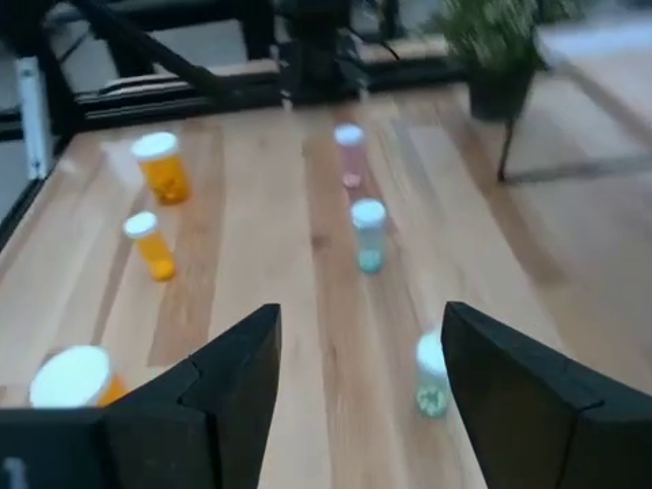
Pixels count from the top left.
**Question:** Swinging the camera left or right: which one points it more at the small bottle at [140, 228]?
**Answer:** left

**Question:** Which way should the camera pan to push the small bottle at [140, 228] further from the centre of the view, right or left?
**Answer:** right

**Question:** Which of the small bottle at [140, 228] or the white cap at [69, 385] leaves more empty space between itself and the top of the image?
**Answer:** the white cap

